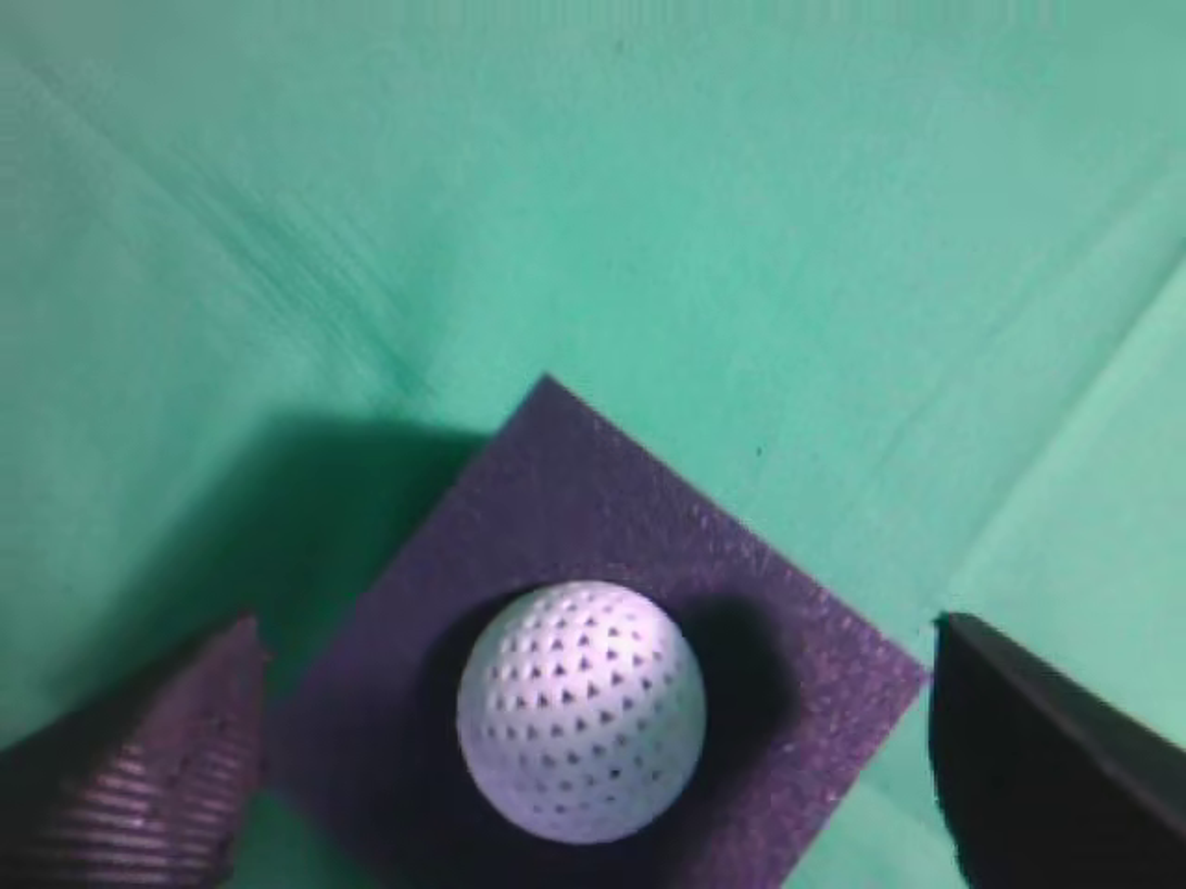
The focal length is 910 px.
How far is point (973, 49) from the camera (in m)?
0.266
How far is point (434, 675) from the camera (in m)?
0.155
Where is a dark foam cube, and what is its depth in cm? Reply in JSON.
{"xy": [779, 593], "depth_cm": 15.5}
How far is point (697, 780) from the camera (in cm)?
15.0
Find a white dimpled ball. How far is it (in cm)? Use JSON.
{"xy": [579, 712], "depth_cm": 13.9}
